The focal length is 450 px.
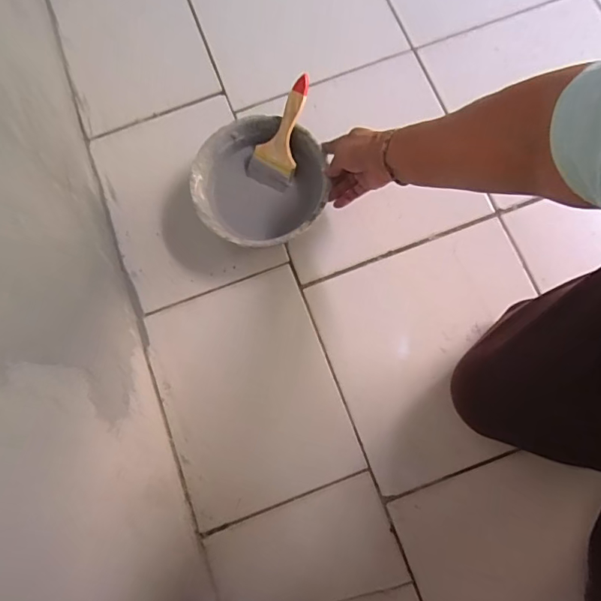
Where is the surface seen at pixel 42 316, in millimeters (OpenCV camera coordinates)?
(-241, 15, 433)

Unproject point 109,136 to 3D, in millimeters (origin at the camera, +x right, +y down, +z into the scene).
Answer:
(-306, -263, 754)

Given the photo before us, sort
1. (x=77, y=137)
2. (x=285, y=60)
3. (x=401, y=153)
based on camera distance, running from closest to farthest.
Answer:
(x=401, y=153), (x=77, y=137), (x=285, y=60)

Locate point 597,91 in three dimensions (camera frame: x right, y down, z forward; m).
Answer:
(0.185, -0.130, 0.283)

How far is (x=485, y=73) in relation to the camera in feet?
2.459

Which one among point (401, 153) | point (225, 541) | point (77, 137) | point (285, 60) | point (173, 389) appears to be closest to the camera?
point (401, 153)

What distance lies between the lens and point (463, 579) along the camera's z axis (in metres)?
0.564

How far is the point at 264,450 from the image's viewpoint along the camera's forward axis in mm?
639

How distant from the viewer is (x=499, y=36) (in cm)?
75.2

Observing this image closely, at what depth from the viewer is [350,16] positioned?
0.779 m

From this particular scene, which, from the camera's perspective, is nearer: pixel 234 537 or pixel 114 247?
pixel 234 537

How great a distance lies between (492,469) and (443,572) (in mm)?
147

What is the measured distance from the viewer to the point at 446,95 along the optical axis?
75.6 cm

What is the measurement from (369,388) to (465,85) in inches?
20.45

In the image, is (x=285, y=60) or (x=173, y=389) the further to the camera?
(x=285, y=60)

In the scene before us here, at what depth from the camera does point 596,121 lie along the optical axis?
0.270 m

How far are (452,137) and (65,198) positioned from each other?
18.98 inches

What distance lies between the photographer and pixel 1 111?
520 mm

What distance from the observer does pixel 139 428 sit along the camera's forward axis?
55.1cm

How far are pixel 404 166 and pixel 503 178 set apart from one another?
0.377ft

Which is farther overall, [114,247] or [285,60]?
[285,60]

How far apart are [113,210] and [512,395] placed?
62.5 centimetres

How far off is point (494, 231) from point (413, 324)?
18.5 centimetres
